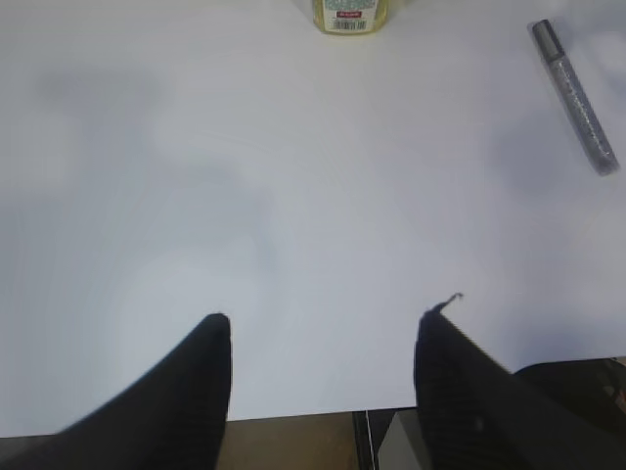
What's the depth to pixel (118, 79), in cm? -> The camera is 39.7 centimetres from pixel (118, 79).
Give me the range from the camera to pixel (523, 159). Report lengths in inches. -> 15.0 inches from the camera.
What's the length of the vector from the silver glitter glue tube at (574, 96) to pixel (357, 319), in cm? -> Roughly 24.0 centimetres in a straight line.
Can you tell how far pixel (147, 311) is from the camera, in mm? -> Approximately 377 millimetres.
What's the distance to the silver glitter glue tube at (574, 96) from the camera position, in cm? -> The depth is 37.5 centimetres.
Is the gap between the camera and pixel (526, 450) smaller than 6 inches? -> Yes.
